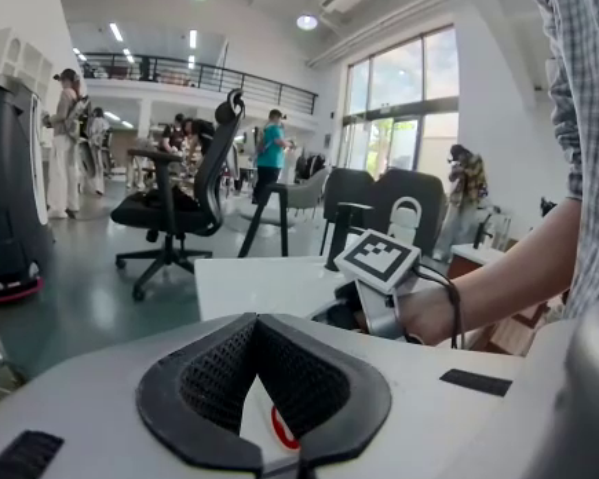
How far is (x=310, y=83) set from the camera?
17.814 feet

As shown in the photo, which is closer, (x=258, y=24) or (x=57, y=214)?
(x=57, y=214)

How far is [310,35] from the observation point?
467.0 centimetres

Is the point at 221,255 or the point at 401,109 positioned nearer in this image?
the point at 221,255

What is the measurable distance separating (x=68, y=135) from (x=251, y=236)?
210.7 cm

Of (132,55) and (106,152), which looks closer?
(106,152)

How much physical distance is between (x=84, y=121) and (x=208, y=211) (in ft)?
6.42

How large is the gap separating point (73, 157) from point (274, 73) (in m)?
5.67

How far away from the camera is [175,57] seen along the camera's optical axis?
3.75 metres

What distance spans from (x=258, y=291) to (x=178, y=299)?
0.81 m

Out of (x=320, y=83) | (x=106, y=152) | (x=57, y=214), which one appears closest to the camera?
(x=57, y=214)

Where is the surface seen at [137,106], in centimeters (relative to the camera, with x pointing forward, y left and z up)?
(359.4, 403.5, 338.0)

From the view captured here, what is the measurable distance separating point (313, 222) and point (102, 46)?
723.6 centimetres

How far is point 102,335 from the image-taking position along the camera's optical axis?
0.59m

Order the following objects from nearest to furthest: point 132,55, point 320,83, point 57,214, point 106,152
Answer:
point 57,214 → point 106,152 → point 132,55 → point 320,83

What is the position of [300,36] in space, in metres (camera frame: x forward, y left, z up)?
(4.585, -0.375, 5.978)

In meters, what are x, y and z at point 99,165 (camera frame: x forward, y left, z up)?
(2.253, 3.183, 1.131)

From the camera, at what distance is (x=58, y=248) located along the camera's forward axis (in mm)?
867

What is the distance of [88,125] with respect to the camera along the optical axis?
4.026 feet

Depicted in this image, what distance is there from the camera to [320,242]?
2.51m

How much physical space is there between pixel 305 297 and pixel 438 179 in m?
0.94

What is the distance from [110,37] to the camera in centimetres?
247.1

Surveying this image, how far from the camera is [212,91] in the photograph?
4219mm
